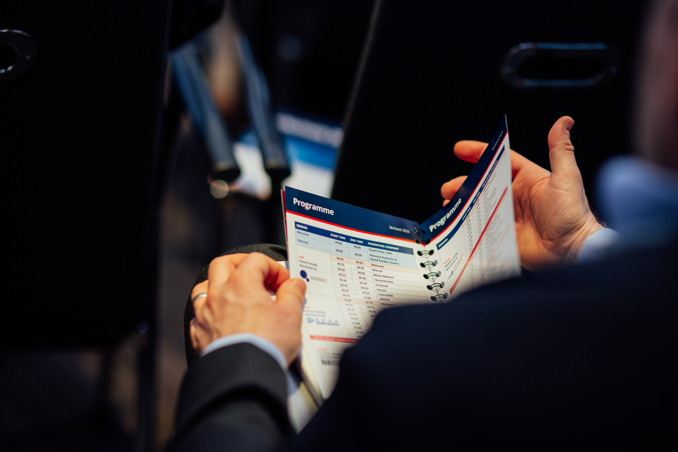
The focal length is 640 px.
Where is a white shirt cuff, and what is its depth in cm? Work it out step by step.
Position in the image: (247, 340)
Edges: (213, 340), (284, 355)
Apparent size = √((284 - 213)² + (355 - 340)²) = 73 px
Real size ≈ 6.8 cm
Depth = focal length × real size / apparent size = 640 × 6.8 / 73 = 59.6 cm
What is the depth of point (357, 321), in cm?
66.7
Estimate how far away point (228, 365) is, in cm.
58.5
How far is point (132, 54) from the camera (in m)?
0.84
